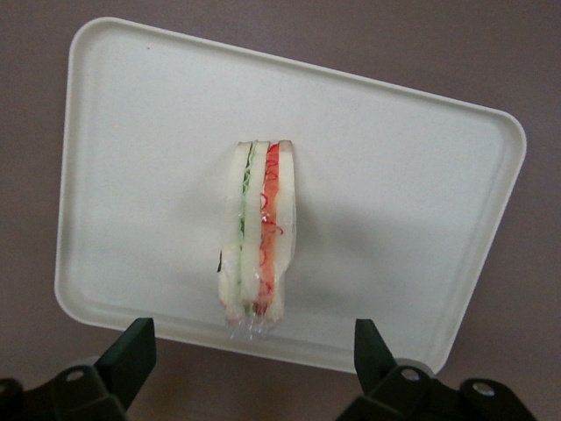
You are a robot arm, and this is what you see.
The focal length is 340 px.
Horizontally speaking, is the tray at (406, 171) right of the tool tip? Yes
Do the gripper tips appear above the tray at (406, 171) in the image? No
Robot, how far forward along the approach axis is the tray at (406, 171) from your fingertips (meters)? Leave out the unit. 0.144
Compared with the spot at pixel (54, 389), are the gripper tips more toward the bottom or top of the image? Top
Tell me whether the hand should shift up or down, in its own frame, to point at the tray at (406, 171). up
